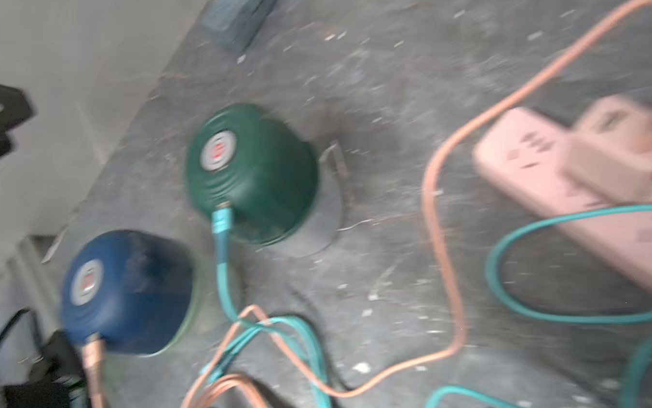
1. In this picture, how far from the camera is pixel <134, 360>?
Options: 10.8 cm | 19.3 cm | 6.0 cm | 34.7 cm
34.7 cm
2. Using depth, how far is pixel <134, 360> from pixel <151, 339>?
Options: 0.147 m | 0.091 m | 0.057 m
0.147 m
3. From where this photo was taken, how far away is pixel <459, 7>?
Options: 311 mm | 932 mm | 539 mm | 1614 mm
311 mm
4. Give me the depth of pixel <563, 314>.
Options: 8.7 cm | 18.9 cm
18.9 cm
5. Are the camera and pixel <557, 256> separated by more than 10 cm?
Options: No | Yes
Yes
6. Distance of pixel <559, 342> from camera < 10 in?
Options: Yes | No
Yes
